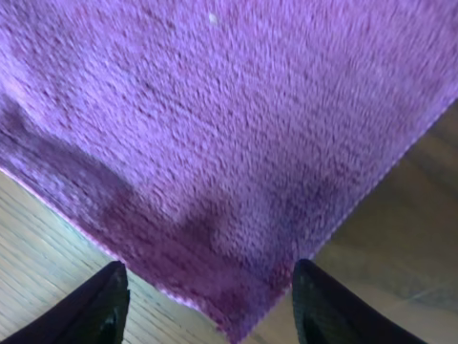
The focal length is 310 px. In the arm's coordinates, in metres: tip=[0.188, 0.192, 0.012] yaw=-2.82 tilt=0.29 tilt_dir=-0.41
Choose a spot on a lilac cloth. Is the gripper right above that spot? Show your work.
Lilac cloth: at (203, 120)
Going straight down, the gripper lands at: (220, 247)
Gap right in the image ≈ -0.006 m
Gap up in the image ≈ 0.048 m
Image right, in the arm's axes = (cos(yaw), sin(yaw)) = (cos(-2.82), sin(-2.82)) = (-0.949, -0.316)
Image up, in the arm's axes = (-sin(yaw), cos(yaw)) = (0.316, -0.949)
Move = gap right × image right + gap up × image up = -0.006 × (-0.949, -0.316) + 0.048 × (0.316, -0.949) = (0.021, -0.044) m
New position = tip + move = (0.188, 0.192) + (0.021, -0.044) = (0.209, 0.148) m
Distance to move = √(0.021² + (-0.044)²) = 0.049 m
Lined up (within 0.02 m)? 0.049 ≥ 0.02, so no
